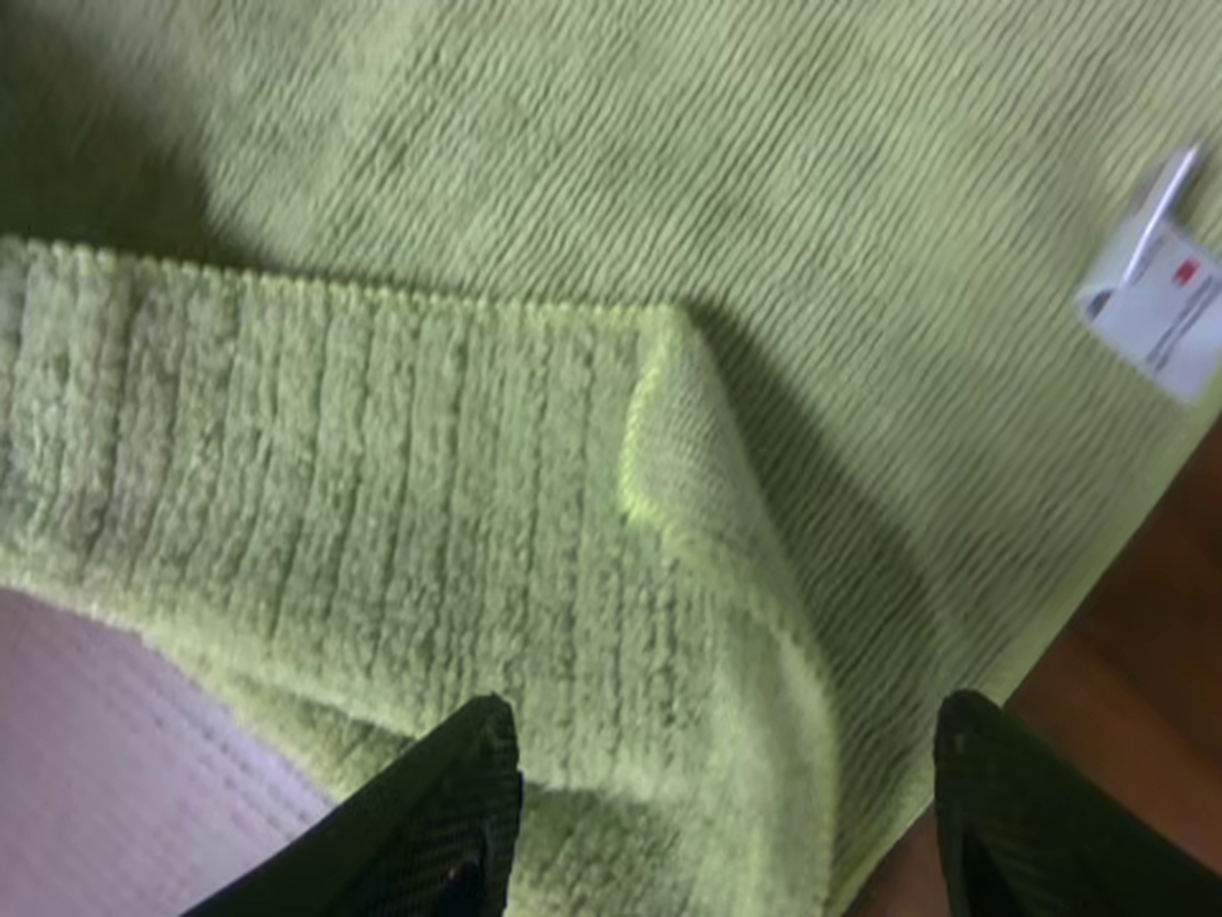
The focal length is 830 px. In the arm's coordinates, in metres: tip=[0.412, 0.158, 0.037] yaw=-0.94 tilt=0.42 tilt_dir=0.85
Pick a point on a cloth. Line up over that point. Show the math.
Cloth: pixel (579, 398)
Spot straight below the gripper: (740, 664)
Offset right in the picture ≈ -0.028 m
Offset up in the picture ≈ 0.044 m
Picture right, in the arm's axes = (cos(yaw), sin(yaw)) = (cos(-0.94), sin(-0.94)) = (0.590, -0.808)
Picture up, in the arm's axes = (-sin(yaw), cos(yaw)) = (0.808, 0.590)
Move = offset right × picture right + offset up × picture up = -0.028 × (0.590, -0.808) + 0.044 × (0.808, 0.590) = (0.019, 0.049) m
Goal = tip + move = (0.412, 0.158) + (0.019, 0.049) = (0.431, 0.207) m
Length of the move = √(0.019² + 0.049²) = 0.053 m
Lined up before the move (within 0.02 m)? 0.053 ≥ 0.02, so no
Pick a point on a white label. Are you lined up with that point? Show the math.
White label: pixel (1172, 317)
Spot straight below the gripper: (740, 664)
Offset right in the picture ≈ 0.068 m
Offset up in the picture ≈ 0.057 m
Picture right, in the arm's axes = (cos(yaw), sin(yaw)) = (cos(-0.94), sin(-0.94)) = (0.590, -0.808)
Picture up, in the arm's axes = (-sin(yaw), cos(yaw)) = (0.808, 0.590)
Move = offset right × picture right + offset up × picture up = 0.068 × (0.590, -0.808) + 0.057 × (0.808, 0.590) = (0.086, -0.021) m
Goal = tip + move = (0.412, 0.158) + (0.086, -0.021) = (0.498, 0.137) m
Length of the move = √(0.086² + (-0.021)²) = 0.089 m
Lined up (within 0.02 m)? 0.089 ≥ 0.02, so no
